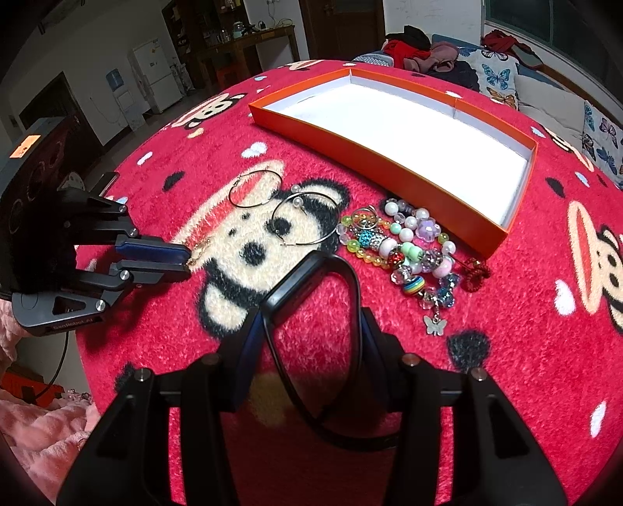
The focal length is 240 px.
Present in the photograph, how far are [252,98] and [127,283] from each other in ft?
1.218

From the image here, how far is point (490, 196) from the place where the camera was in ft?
0.517

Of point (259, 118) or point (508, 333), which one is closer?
point (508, 333)

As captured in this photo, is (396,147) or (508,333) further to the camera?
(396,147)

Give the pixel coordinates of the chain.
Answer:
(199, 249)

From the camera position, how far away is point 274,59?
83.47 inches

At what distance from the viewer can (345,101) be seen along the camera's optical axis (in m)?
0.273

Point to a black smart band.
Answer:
(302, 288)

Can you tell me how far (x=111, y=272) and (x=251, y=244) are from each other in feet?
0.345

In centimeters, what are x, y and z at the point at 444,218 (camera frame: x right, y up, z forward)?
(8.9, 2.4, 14.1)

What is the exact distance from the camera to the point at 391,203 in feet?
0.525

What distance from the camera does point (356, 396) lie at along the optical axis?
4.04 inches

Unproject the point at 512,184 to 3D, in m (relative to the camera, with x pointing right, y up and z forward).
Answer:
(0.191, 0.066, 0.161)

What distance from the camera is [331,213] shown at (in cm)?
16.8

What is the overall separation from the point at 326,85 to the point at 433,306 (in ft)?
1.105

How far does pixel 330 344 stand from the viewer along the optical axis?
0.120 meters

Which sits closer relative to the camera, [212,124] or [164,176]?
[164,176]

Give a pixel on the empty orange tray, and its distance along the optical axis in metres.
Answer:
(467,206), 0.118 metres

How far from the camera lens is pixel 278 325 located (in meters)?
0.128

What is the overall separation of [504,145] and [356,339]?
279 millimetres
